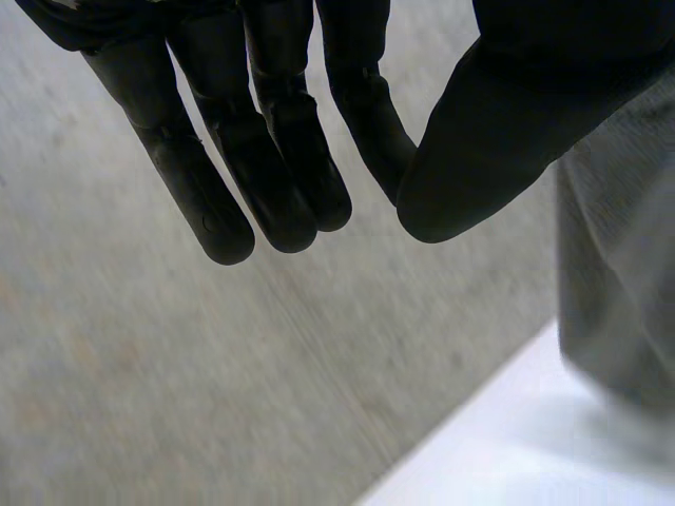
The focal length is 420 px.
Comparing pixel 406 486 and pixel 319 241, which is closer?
pixel 406 486

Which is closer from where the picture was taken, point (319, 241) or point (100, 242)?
point (100, 242)

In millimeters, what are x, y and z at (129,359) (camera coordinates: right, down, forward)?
(-321, 159, 631)

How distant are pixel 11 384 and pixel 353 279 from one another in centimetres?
54.3

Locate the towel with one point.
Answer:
(617, 284)

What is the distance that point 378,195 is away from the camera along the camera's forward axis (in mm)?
819

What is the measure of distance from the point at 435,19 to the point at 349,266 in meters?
0.641

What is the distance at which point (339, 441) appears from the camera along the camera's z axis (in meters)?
0.695

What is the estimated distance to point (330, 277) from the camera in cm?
75.3

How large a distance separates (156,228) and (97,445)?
1.106ft

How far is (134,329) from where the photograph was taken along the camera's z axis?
642 millimetres

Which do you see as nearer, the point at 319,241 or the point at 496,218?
the point at 319,241

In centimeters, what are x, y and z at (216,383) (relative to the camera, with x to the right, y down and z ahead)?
(-19.5, 20.2, 65.9)

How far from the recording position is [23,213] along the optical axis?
2.074 ft

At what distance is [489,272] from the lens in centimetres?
85.5

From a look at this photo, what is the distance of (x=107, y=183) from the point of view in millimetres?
677

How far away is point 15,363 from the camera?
0.588m

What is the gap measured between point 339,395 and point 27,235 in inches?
21.83
